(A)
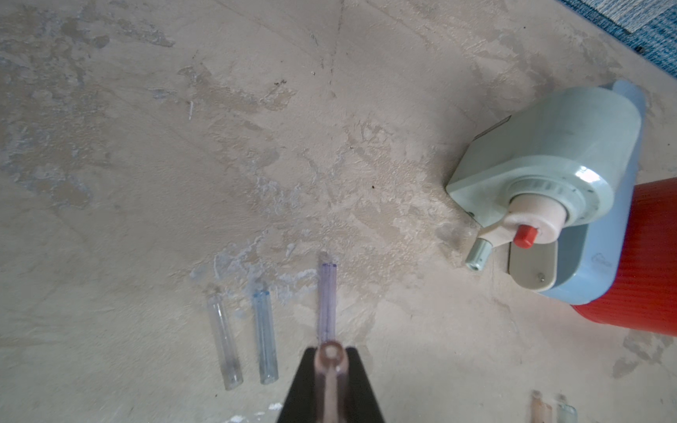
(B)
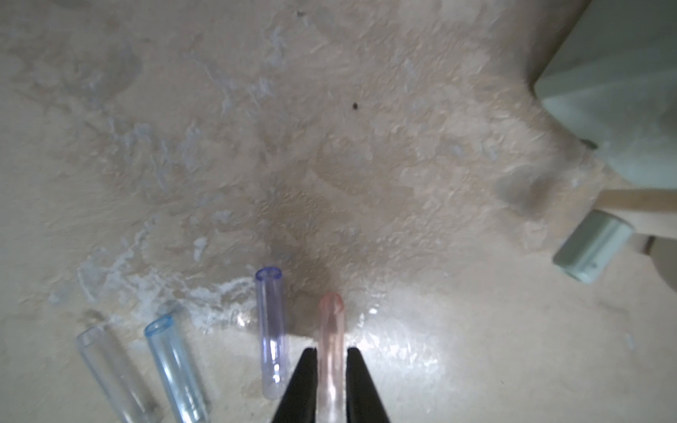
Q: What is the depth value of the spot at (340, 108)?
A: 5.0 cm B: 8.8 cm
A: B
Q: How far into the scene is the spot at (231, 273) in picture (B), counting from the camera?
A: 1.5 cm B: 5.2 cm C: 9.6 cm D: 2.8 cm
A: C
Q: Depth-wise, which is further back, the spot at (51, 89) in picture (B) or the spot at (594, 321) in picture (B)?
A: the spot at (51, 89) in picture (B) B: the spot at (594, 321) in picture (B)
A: B
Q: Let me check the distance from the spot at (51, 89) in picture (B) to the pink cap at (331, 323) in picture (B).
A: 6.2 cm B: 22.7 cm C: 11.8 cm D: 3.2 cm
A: C
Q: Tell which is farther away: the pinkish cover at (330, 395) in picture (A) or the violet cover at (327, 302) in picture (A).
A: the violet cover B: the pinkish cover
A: A
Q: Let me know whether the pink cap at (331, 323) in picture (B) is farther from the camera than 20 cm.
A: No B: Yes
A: A
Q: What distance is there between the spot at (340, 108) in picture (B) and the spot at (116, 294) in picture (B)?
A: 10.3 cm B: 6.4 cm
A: A
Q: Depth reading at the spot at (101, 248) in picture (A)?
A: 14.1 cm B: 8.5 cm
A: A
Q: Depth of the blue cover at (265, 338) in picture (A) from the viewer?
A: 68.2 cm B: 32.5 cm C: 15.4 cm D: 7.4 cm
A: C
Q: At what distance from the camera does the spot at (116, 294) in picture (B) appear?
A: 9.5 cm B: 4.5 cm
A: A
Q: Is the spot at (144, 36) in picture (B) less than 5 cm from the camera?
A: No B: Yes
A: A
